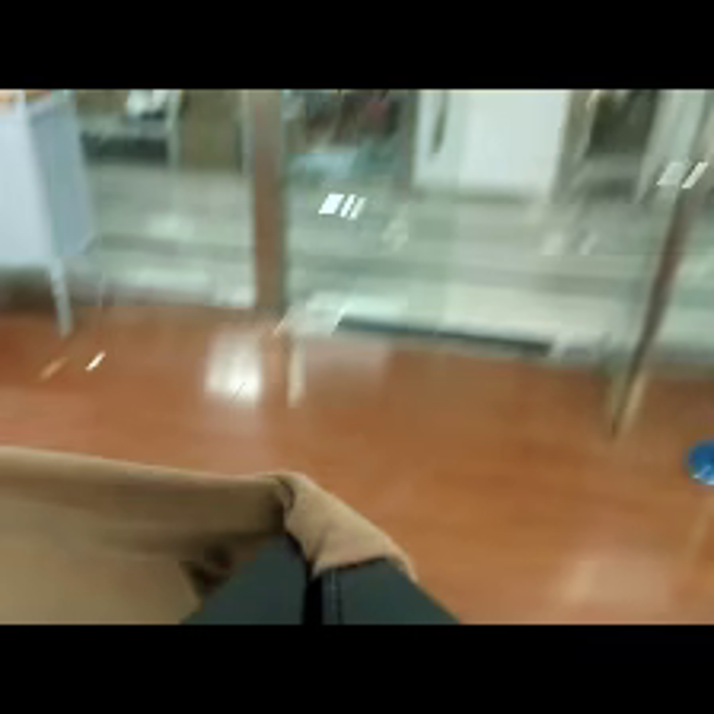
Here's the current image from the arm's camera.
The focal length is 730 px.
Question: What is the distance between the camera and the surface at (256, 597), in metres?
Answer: 0.14 metres.

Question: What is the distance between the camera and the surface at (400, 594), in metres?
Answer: 0.14 metres.

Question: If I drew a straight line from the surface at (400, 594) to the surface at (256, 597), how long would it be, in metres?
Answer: 0.03 metres.

